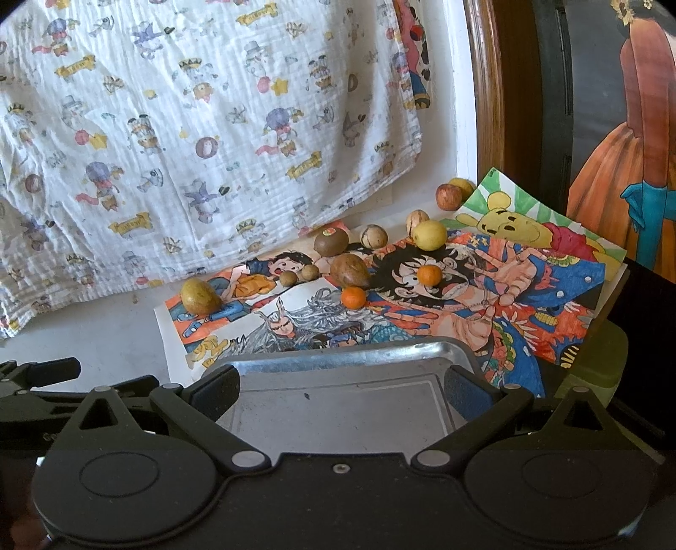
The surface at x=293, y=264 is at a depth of 57 centimetres.
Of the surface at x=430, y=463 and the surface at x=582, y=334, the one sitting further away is the surface at x=582, y=334.
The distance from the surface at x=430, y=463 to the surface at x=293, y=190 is 53 centimetres.
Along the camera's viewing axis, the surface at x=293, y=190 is 53 centimetres out.
